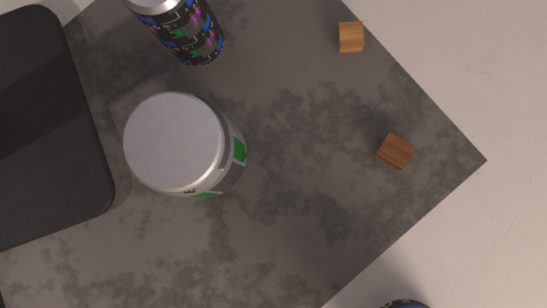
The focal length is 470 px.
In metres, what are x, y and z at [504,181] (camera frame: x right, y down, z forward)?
(0.220, 0.026, 0.428)

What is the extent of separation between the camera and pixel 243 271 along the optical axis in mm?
441

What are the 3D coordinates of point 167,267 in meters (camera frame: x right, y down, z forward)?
(-0.101, 0.109, 0.448)

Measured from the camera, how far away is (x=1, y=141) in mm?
466

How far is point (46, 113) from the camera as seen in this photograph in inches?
18.28

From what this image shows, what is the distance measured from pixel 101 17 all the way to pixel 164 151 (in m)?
0.209

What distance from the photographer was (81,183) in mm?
454

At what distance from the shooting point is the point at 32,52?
472 millimetres

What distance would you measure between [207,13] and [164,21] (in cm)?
5.5

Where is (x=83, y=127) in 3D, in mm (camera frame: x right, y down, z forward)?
(-180, -25, 459)

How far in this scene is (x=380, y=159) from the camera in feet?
1.434

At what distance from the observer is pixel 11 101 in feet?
1.538

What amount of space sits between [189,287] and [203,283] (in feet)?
0.044

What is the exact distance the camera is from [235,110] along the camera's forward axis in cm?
45.8

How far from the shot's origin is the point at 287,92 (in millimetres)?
454
